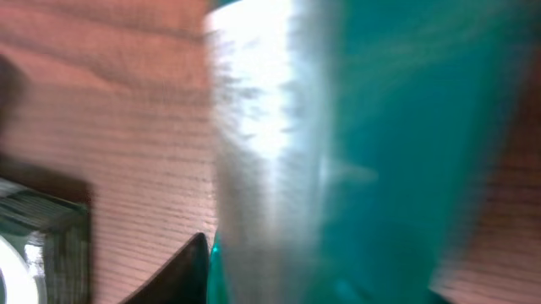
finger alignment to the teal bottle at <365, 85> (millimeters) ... right: 29, then up: 55
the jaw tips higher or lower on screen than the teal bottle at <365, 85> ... lower
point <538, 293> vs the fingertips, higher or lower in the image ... lower
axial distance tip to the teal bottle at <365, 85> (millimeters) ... 11
